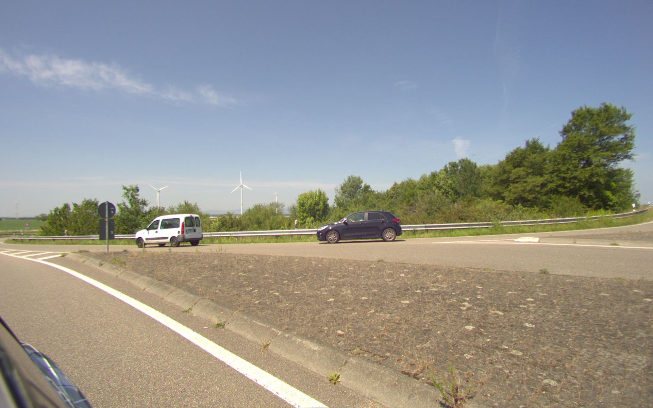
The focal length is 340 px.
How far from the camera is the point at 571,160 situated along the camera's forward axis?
95.0ft

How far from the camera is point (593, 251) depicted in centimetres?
917

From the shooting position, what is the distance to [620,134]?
27.9 meters

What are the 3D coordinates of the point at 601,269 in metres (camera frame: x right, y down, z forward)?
(5.55, 1.29, 6.72)

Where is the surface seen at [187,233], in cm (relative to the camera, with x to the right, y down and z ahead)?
(-708, 157, 1789)

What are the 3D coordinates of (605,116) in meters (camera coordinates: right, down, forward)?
(23.95, -7.04, 28.60)

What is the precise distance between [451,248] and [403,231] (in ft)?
14.6

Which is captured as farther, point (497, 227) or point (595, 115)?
point (595, 115)

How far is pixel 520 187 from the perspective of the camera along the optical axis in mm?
31372

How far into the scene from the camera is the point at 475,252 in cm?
980

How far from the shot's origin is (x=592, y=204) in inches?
1127

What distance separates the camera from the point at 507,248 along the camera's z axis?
1041 centimetres

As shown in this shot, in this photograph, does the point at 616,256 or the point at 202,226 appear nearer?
the point at 616,256

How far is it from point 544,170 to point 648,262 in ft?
92.4

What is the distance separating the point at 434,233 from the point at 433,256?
12.1 meters

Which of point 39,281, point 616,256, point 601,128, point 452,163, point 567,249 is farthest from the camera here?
point 452,163

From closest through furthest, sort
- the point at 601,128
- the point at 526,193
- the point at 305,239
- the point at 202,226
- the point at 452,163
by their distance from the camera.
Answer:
the point at 202,226
the point at 305,239
the point at 601,128
the point at 526,193
the point at 452,163

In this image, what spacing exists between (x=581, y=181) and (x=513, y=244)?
75.6 feet

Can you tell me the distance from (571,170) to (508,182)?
7.56m

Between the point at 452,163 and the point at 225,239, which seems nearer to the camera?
the point at 225,239

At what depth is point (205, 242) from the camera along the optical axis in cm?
1916

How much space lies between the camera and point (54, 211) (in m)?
40.9

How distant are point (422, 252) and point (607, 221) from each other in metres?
17.8
